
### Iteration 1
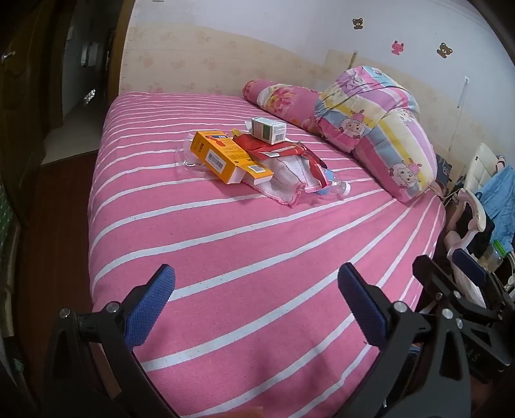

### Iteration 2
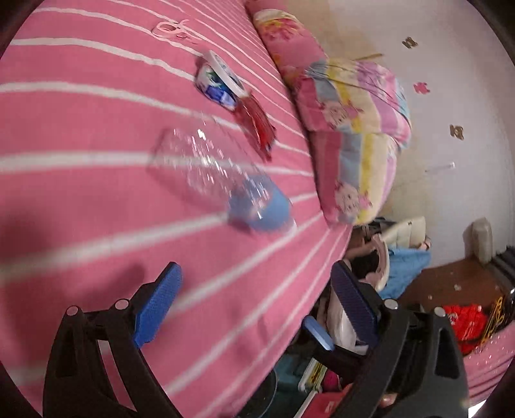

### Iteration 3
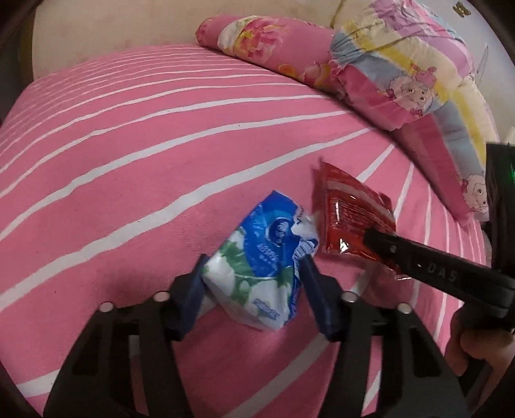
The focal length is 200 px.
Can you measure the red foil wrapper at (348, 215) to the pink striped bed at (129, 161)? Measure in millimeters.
Approximately 179mm.

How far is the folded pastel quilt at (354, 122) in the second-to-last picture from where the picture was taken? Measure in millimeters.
Approximately 502mm.

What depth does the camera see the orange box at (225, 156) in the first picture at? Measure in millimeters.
Approximately 319mm.

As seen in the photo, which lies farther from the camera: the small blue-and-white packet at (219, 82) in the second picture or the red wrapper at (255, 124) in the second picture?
The red wrapper.

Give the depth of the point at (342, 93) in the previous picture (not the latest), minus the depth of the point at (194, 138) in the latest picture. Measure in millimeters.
310mm.

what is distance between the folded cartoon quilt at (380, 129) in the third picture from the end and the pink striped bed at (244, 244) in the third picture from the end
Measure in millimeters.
Approximately 672mm.

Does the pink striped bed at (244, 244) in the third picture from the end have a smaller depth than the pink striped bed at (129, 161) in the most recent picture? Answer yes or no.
No.

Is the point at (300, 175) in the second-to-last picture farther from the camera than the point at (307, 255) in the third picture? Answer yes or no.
Yes.

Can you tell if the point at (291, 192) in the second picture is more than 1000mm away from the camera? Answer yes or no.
No.

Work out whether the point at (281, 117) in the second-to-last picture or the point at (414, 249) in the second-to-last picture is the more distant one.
The point at (414, 249) in the second-to-last picture.

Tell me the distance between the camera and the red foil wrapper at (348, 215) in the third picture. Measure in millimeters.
Approximately 136mm.

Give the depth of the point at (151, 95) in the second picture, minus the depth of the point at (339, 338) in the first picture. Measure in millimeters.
-32mm.

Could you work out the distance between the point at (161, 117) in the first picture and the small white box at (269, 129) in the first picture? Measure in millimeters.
Approximately 446mm.

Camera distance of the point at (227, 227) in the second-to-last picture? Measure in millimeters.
Approximately 229mm.

